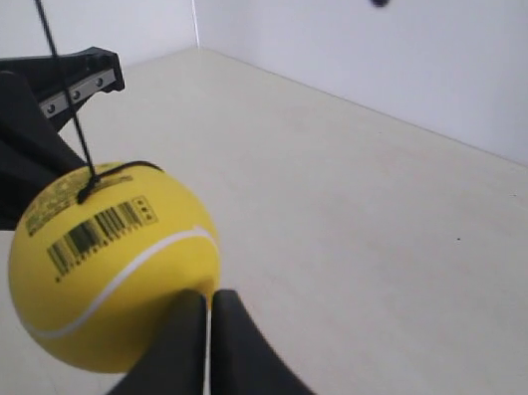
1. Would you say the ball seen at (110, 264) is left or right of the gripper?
Left.
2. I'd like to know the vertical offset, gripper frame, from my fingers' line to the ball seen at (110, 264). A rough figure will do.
1 inch up.
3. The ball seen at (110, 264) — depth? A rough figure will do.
4 inches.
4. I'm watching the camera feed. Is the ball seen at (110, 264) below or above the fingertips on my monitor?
In the photo, the ball seen at (110, 264) is above the fingertips.
